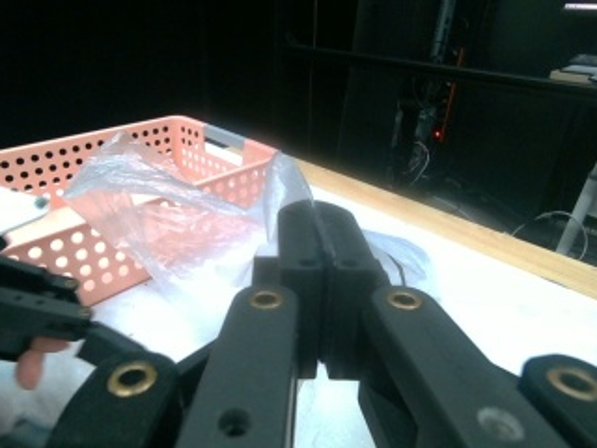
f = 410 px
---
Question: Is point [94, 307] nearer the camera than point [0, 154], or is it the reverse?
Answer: point [94, 307]

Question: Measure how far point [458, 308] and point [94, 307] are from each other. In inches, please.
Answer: 11.7

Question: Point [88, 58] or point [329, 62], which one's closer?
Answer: point [88, 58]

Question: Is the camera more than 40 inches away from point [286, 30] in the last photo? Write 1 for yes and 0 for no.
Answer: 1

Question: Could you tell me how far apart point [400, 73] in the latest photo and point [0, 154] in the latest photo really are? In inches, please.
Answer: 39.4

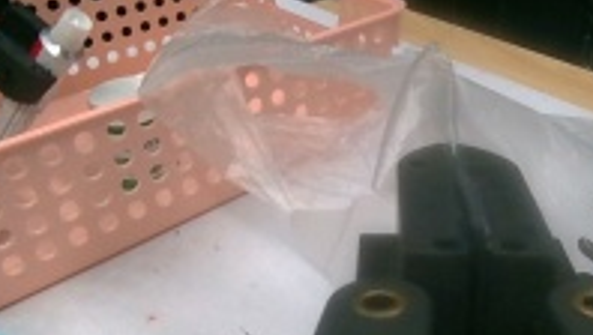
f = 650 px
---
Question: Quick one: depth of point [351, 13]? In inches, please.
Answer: 16.9

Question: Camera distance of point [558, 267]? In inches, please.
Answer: 2.9

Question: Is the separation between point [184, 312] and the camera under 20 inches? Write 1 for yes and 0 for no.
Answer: 1

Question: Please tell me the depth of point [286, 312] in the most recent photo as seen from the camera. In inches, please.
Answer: 11.7

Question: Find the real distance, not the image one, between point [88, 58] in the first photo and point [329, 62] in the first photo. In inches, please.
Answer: 27.3

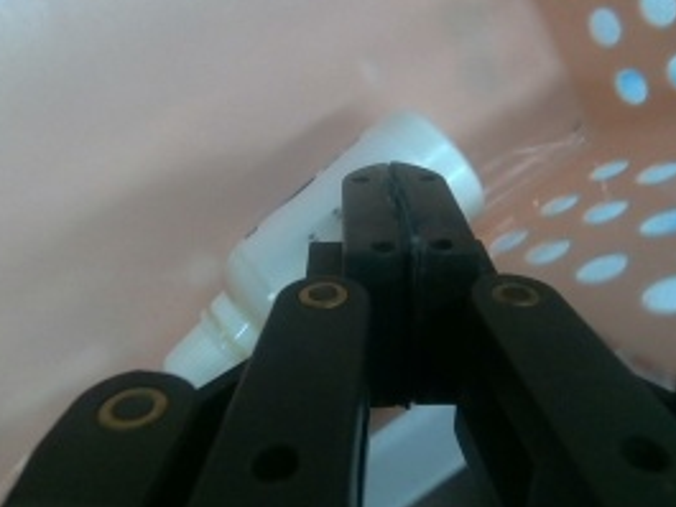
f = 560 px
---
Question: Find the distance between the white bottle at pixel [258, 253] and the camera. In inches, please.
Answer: 4.3

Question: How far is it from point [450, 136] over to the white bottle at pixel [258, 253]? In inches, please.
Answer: 2.4

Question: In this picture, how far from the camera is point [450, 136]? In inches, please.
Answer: 5.5

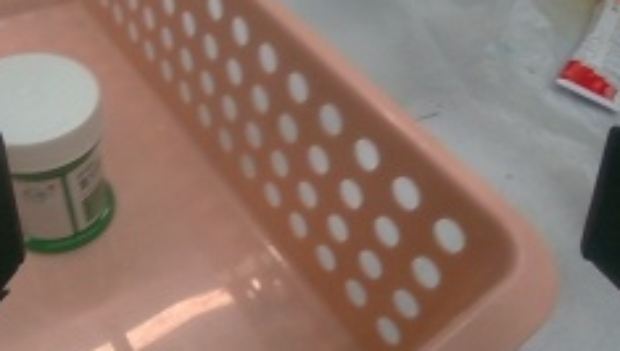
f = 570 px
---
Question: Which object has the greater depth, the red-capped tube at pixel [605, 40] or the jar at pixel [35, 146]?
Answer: red-capped tube

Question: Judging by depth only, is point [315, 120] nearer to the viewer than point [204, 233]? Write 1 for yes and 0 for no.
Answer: 1

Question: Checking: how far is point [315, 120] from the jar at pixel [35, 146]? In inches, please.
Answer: 3.1

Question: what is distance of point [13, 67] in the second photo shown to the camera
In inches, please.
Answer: 13.2

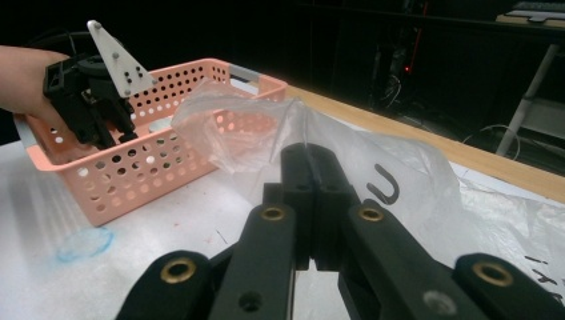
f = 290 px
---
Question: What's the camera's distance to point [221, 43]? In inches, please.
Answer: 47.6

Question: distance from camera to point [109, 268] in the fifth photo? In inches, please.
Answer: 10.1

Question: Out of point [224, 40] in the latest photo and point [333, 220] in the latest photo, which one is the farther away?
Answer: point [224, 40] in the latest photo

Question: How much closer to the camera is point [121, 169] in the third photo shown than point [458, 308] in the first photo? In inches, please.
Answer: 7.9

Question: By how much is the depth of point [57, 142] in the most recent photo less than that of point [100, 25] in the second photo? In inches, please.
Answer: 3.6

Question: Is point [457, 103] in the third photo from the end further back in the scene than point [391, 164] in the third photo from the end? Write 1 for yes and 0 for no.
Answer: 1

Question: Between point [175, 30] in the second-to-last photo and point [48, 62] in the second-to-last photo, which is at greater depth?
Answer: point [175, 30] in the second-to-last photo

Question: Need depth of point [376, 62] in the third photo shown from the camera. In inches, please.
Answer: 5.3

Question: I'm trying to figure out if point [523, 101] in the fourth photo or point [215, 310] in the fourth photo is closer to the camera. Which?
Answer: point [215, 310] in the fourth photo

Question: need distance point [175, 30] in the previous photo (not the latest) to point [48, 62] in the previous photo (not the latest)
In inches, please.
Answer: 2.1

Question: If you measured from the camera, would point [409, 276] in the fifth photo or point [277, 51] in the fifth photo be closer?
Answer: point [409, 276] in the fifth photo

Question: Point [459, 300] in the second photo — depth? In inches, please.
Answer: 3.1

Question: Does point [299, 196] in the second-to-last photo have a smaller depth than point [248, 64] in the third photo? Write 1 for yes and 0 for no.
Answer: 0

